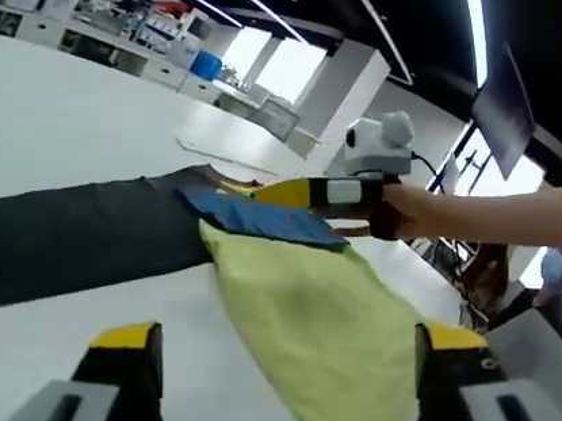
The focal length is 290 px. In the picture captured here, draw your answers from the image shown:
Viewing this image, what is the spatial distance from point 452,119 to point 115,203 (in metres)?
5.649

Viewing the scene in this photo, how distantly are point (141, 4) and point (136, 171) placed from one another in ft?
21.103

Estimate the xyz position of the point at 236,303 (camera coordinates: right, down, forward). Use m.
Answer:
(-0.039, 0.082, 0.240)

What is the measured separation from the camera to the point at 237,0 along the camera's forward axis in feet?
16.753

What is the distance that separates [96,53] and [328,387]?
345.0 cm

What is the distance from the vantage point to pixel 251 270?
0.970 ft

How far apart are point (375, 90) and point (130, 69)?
13.415 feet

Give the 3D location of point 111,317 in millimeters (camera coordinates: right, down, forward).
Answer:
(-114, 72, 158)

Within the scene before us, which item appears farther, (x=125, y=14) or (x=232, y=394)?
(x=125, y=14)

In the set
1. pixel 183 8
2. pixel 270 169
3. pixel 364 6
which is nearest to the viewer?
pixel 270 169

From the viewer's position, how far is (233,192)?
0.460 m

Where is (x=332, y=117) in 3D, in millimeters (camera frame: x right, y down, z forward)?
(828, -1507, 4385)

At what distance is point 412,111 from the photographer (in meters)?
4.870

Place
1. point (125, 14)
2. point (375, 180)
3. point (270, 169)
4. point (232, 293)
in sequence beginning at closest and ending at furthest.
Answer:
point (232, 293)
point (375, 180)
point (270, 169)
point (125, 14)

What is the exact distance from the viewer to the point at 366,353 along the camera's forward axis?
0.275 m

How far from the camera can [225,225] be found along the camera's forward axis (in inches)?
13.58

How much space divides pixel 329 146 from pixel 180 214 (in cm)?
466.0

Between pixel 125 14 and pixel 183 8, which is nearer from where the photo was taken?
pixel 125 14

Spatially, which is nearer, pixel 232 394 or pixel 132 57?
pixel 232 394

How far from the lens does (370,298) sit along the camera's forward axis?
0.407 meters

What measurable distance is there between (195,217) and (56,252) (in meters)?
0.182

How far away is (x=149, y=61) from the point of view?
193.3 cm

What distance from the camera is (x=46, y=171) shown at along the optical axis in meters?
0.223
